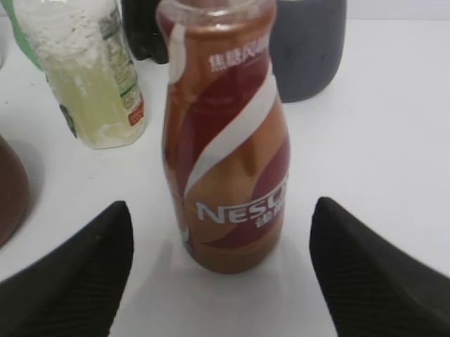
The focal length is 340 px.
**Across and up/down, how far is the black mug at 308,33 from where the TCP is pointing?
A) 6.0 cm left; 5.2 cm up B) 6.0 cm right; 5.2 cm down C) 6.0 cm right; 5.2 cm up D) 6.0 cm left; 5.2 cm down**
C)

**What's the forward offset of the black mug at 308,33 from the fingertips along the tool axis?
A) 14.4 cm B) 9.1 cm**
A)

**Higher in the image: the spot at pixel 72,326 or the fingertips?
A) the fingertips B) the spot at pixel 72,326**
A)

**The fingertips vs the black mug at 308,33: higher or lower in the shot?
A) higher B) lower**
B)

